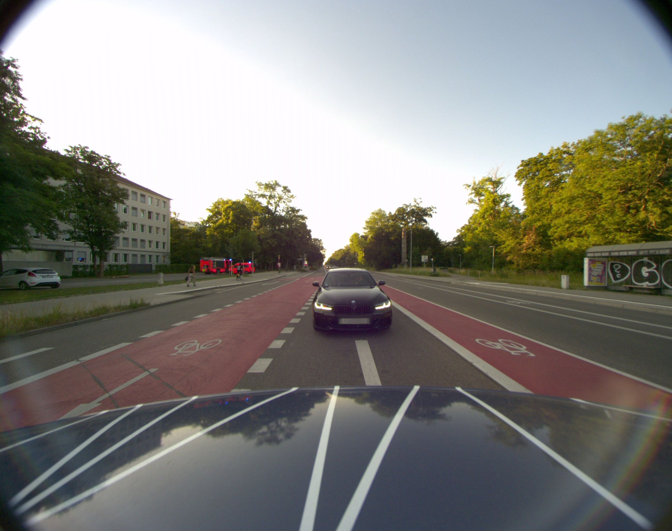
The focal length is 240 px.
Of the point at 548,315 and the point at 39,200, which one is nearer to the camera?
the point at 548,315

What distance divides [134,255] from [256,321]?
5685cm

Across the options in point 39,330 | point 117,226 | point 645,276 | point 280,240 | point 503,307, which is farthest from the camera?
point 280,240

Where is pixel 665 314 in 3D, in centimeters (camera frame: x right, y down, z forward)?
(1181, 166, 849)

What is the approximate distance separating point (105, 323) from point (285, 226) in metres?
47.9

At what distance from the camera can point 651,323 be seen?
730 centimetres

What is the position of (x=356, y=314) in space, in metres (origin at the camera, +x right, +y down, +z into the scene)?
(0.42, 1.01, 5.14)

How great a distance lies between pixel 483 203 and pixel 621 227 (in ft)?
107

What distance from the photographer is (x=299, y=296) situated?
12745 millimetres

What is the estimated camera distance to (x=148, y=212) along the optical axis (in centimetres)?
5114

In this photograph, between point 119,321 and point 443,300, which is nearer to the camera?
point 119,321

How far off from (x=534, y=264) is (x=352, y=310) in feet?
114

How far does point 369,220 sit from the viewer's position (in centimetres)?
7913

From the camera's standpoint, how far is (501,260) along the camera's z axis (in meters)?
33.6

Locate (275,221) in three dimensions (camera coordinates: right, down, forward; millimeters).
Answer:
(-14911, -11304, 56980)

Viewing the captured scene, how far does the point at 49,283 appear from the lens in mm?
15737

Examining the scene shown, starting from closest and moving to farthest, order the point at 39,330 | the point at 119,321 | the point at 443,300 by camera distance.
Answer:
the point at 39,330
the point at 119,321
the point at 443,300

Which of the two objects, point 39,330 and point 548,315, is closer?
point 39,330

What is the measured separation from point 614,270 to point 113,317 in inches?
1045

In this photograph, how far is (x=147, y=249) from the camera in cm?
5094

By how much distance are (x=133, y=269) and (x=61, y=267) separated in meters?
9.69

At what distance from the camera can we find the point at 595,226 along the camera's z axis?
23655 millimetres

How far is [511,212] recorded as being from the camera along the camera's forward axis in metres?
52.3
